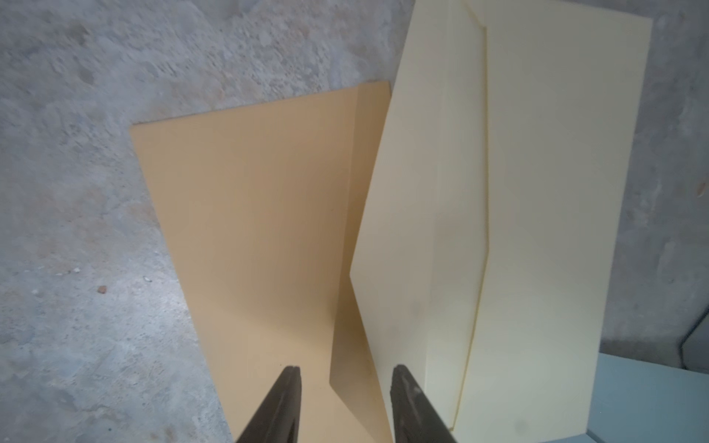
Which direction, left or right, would you tug the cream envelope at (537, 191) to get it nearer the middle of the image?
Answer:
Left.
In pixel coordinates, is x of the cream envelope at (537, 191) minus x of the tan envelope at (245, 215) negative or positive?
Answer:
Positive.
Would cropping away the right half of the photo leave the tan envelope at (245, 215) in it?
Answer:
Yes.
